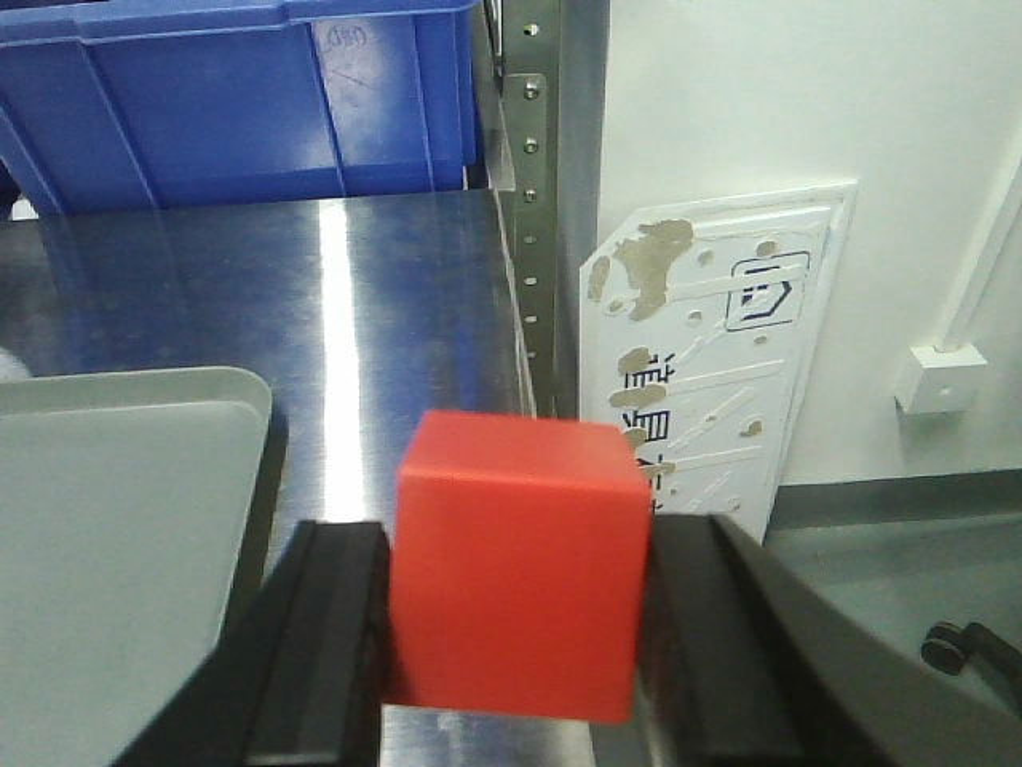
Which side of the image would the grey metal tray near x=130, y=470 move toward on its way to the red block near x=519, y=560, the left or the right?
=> Right
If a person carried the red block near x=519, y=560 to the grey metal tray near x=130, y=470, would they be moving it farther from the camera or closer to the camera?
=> Farther
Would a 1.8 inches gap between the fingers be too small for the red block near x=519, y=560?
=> No
